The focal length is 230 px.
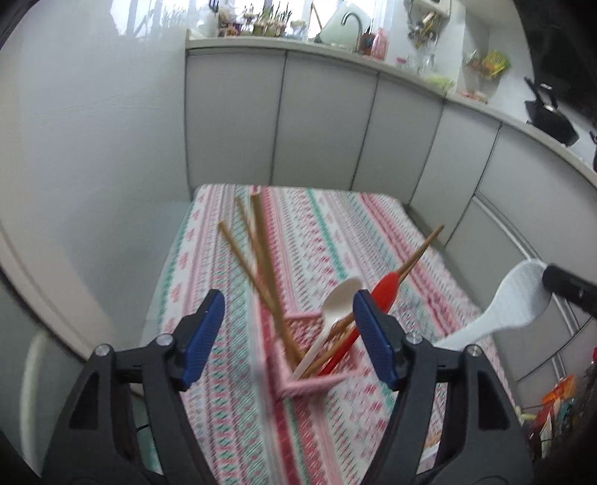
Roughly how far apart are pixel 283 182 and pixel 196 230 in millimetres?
707

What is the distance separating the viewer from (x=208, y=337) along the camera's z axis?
0.280 ft

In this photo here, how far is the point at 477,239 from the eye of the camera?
77.5 centimetres

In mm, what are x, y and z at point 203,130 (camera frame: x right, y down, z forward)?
(-360, -448, 848)

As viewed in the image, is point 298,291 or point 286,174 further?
point 286,174

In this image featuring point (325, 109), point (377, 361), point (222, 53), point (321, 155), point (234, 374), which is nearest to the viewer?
point (377, 361)

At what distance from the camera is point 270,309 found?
7.47 inches

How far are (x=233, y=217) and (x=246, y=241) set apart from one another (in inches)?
3.31

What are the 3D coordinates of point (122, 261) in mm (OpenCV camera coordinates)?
(-411, 61, 456)

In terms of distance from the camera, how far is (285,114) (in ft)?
2.854

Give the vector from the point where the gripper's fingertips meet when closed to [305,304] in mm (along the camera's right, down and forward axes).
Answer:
(25, 73, 221)

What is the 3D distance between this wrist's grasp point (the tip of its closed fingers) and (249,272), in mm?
60

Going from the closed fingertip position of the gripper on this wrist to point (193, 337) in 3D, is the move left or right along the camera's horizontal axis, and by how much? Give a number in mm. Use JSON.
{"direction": "left", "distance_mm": 35}

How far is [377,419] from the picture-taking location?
210mm

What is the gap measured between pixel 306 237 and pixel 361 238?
0.432 feet

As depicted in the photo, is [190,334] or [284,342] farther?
[284,342]

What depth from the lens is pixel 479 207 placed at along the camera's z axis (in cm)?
75.8

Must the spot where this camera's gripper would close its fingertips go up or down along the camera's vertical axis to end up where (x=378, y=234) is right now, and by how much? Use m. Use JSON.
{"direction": "up", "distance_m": 0.041}

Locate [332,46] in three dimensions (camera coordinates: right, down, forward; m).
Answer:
(0.257, -1.129, 0.997)

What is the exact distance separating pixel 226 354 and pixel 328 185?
100.5 cm

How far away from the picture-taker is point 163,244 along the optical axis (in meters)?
0.728

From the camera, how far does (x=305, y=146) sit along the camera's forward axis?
0.983 metres

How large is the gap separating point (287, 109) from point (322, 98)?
16.2 cm

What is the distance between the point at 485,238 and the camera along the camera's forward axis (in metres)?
0.720

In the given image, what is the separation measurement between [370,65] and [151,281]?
119.9cm

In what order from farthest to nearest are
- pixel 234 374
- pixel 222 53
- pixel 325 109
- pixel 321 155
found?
1. pixel 321 155
2. pixel 325 109
3. pixel 222 53
4. pixel 234 374

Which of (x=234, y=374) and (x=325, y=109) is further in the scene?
(x=325, y=109)
